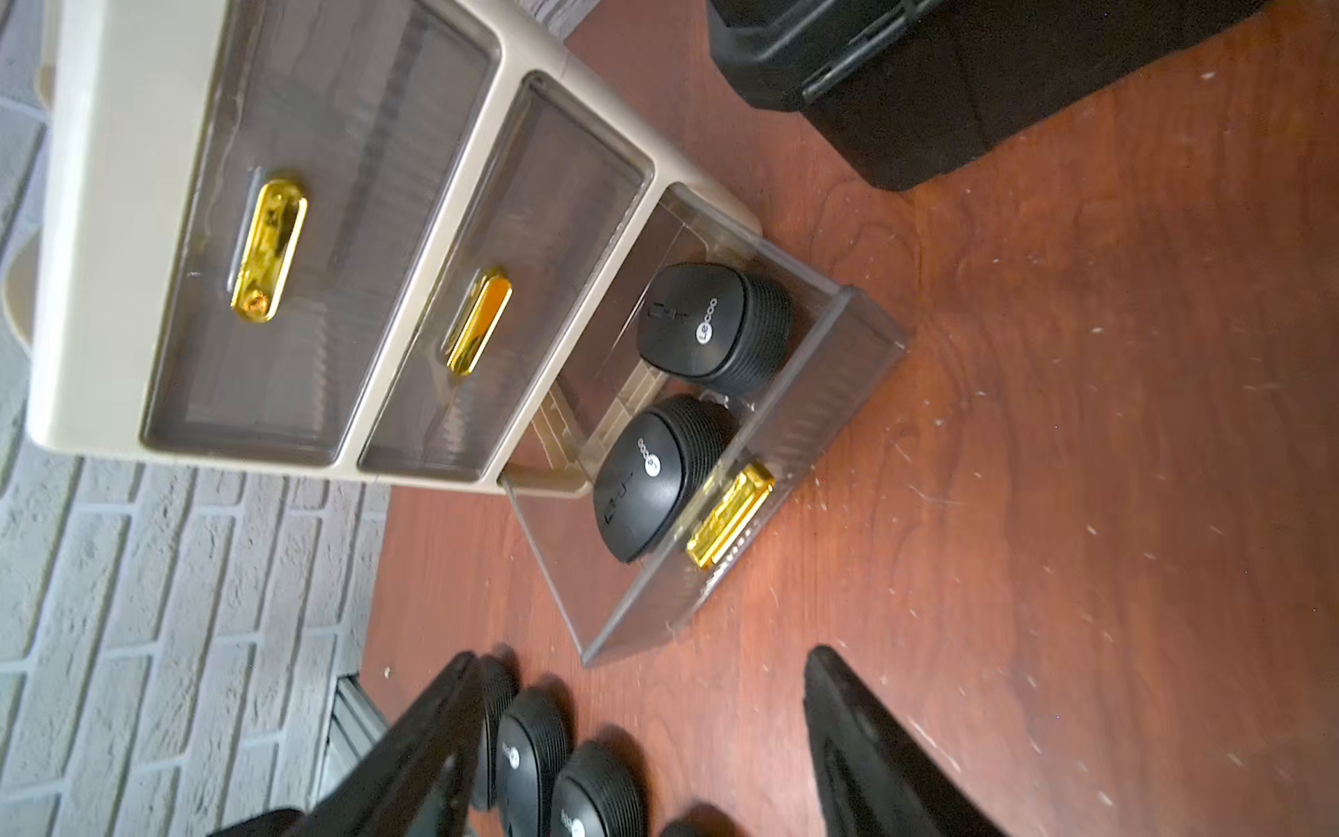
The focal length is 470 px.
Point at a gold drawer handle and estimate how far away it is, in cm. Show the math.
Position in the image: (281, 201)
Edge pixels: (249, 321), (288, 180)
Apparent size = √((288 − 249)² + (321 − 180)²) = 146 px
Real size ≈ 5.0 cm
Distance from the camera = focal length × real size / apparent size = 470 × 5.0 / 146 = 16.1 cm
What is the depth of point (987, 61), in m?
0.154
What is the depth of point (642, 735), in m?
0.270
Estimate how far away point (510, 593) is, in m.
0.390
